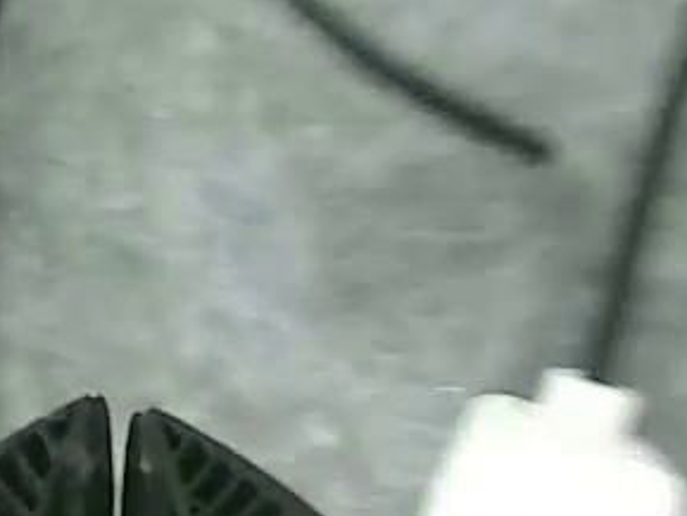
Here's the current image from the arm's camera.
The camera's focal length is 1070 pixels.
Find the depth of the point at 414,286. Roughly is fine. 17 cm.
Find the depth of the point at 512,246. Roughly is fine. 17 cm.
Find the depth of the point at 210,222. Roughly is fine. 17 cm.
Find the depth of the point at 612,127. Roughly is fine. 17 cm.
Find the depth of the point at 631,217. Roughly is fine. 17 cm.
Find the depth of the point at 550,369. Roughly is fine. 17 cm.
